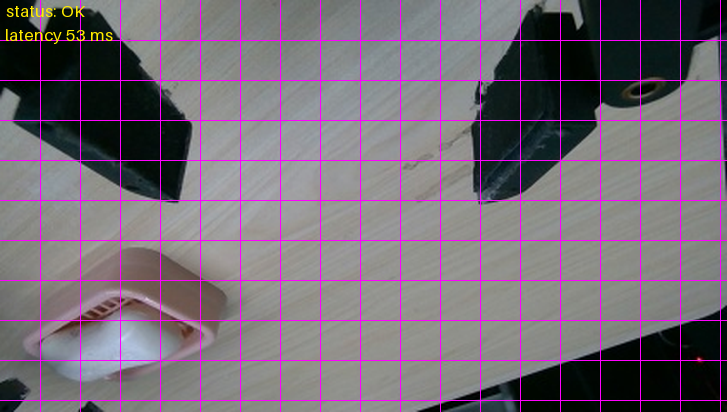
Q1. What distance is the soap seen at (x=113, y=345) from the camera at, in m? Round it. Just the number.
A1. 0.24

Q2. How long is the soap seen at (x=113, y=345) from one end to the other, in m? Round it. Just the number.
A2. 0.09

